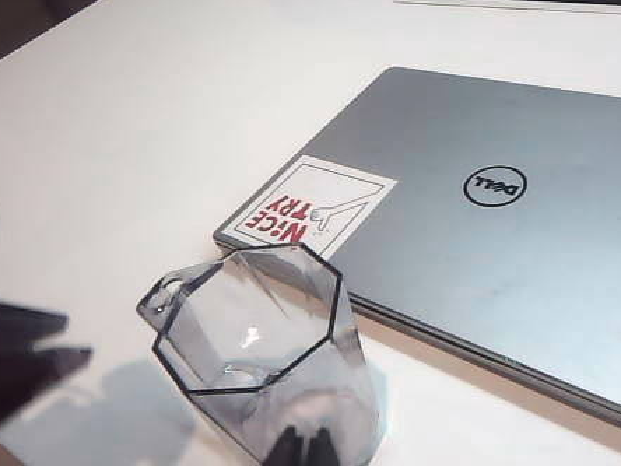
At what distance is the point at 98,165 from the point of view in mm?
606

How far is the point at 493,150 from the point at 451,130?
41 millimetres

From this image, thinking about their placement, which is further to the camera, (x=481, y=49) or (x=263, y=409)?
(x=481, y=49)

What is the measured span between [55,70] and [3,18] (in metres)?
1.977

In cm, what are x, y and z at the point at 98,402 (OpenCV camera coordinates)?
(-12.4, 10.0, 39.6)

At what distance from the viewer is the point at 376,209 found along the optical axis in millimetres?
416

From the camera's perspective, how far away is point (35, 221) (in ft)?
1.857

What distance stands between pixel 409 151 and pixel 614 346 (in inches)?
8.05

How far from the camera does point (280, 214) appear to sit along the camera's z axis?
0.441 meters

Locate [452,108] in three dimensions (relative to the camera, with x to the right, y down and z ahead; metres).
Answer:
(0.107, -0.094, 0.472)

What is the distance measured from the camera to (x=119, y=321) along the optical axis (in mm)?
443

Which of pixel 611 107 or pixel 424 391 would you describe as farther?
pixel 611 107

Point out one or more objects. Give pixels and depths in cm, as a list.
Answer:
- laptop [569, 237]: 34.9 cm

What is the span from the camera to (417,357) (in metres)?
0.348

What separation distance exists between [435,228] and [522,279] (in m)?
0.067

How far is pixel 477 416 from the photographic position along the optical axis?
0.313m

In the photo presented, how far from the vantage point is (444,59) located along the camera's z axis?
569 millimetres

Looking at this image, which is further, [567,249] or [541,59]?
[541,59]
